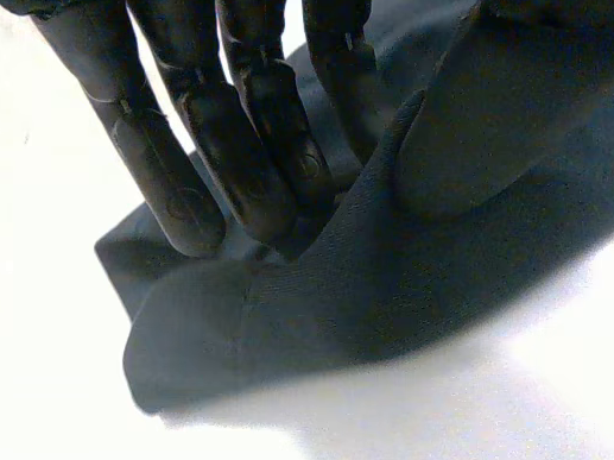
Operator: Could you estimate how far the spot at pixel (68,266) is from the camera?
Robot: 43.2 cm
Operator: Depth to the spot at pixel (8,241), please.
Robot: 46.6 cm
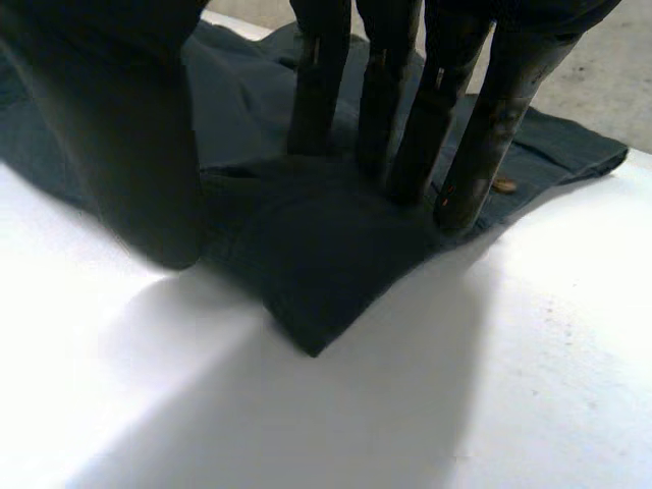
Operator: Could you estimate how far the spot at pixel (634,117) is from the camera?
Robot: 55.3 cm
Operator: Depth to the spot at pixel (644,102), please.
Robot: 54.2 cm
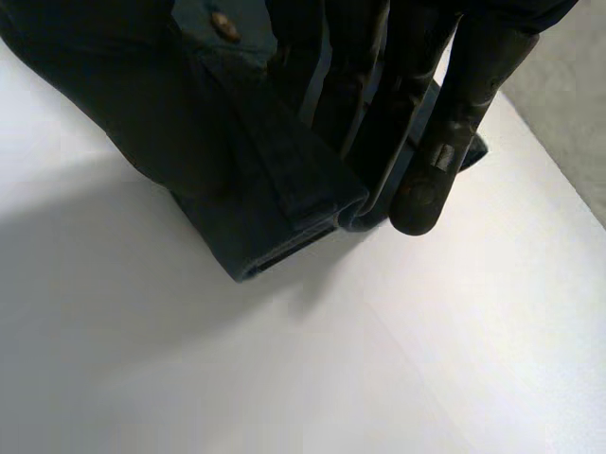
Operator: Could you estimate how far the spot at pixel (491,106) is from the camera?
Robot: 54.4 cm
Operator: Depth to the spot at pixel (514,134), please.
Robot: 54.4 cm
